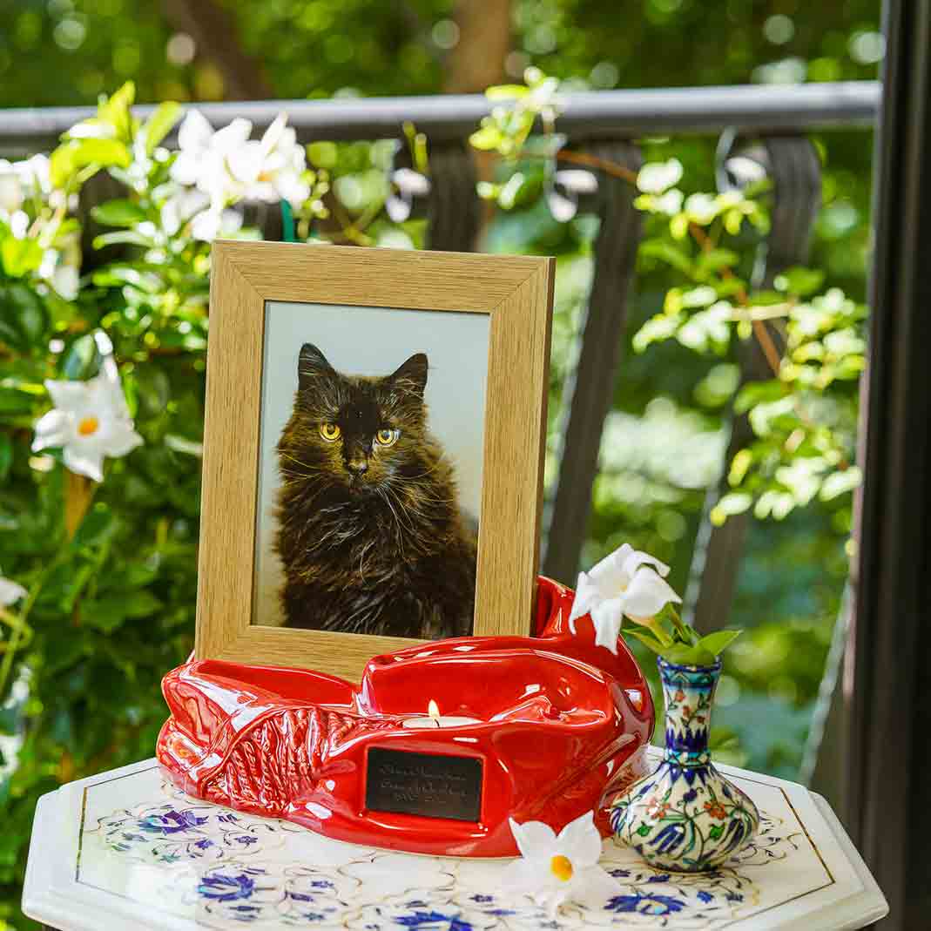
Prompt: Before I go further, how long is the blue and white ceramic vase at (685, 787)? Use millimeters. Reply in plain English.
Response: From one end to the other, the blue and white ceramic vase at (685, 787) is roughly 100 millimetres.

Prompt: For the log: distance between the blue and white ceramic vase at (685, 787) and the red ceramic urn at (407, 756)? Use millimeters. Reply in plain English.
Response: As the crow flies, the blue and white ceramic vase at (685, 787) to the red ceramic urn at (407, 756) is 141 millimetres.

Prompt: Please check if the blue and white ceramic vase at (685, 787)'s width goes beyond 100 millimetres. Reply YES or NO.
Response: NO.

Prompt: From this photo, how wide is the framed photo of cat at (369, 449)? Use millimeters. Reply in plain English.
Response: The framed photo of cat at (369, 449) measures 185 millimetres across.

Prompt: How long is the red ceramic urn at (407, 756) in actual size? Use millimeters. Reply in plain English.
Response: The true length of the red ceramic urn at (407, 756), not its pixel size, is 255 millimetres.

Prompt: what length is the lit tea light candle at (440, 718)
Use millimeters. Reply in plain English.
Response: Along its longest axis, the lit tea light candle at (440, 718) measures 38 millimetres.

